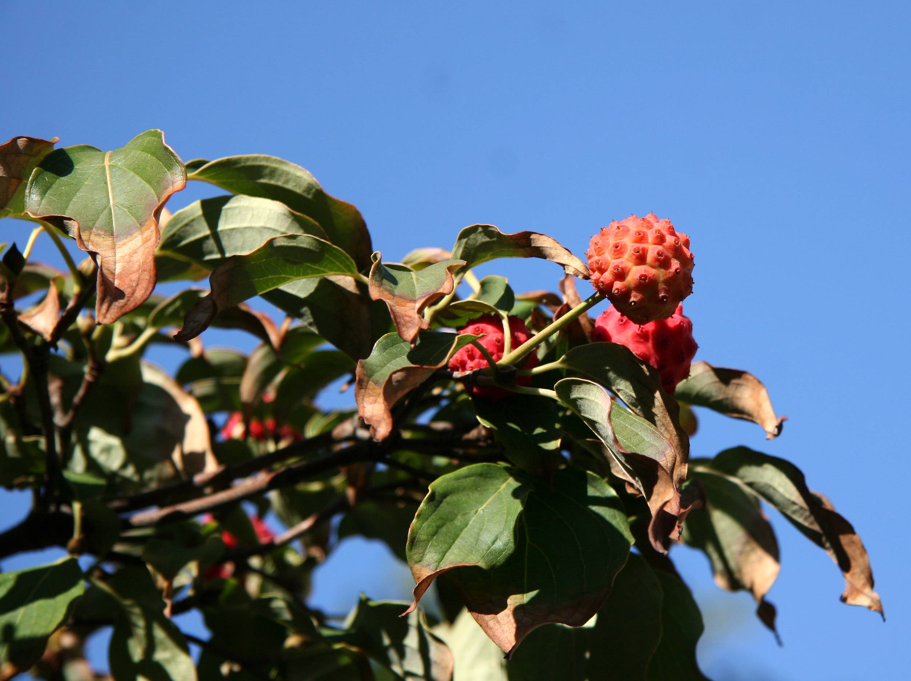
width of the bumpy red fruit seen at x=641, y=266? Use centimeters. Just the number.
2.3
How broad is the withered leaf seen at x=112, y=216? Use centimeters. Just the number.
3.6
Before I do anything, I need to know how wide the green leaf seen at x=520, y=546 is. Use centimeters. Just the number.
4.8
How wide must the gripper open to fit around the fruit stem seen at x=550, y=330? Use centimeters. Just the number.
0.2
